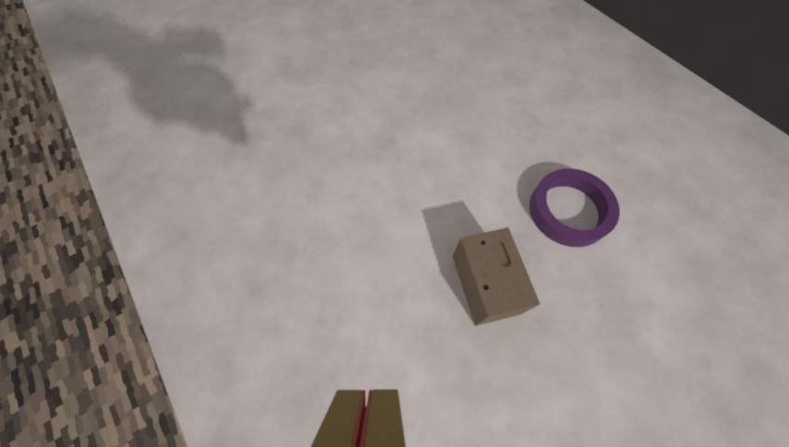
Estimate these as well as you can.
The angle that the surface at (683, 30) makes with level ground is 90 deg.
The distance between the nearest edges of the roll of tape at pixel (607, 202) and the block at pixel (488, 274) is 2.5 in.
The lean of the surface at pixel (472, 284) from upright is 1 deg.
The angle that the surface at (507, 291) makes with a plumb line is 90 deg.
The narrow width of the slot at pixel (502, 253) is 0.4 in.
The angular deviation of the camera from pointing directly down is 25 deg.
